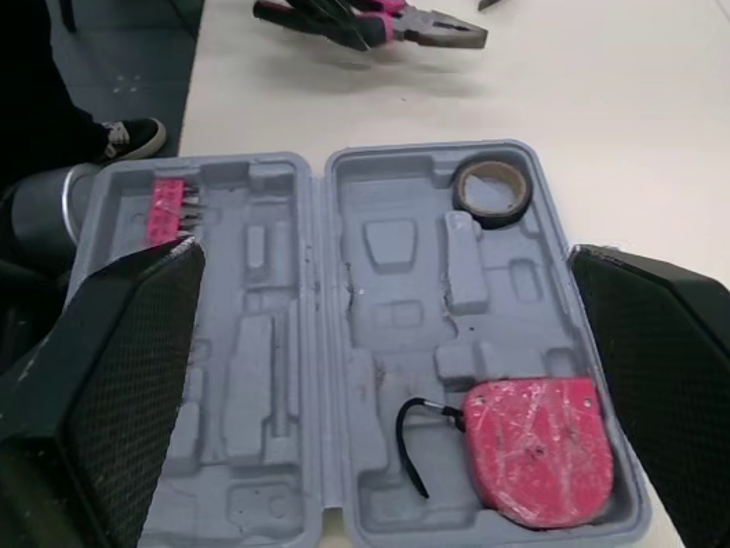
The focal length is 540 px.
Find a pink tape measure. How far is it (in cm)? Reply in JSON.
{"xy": [540, 457], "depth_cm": 21.6}
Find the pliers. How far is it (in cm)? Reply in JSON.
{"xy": [384, 20], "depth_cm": 34.2}
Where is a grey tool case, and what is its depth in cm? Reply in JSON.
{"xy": [356, 296], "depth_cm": 27.2}
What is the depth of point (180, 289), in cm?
8.8
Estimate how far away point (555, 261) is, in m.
0.270
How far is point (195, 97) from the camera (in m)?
0.355
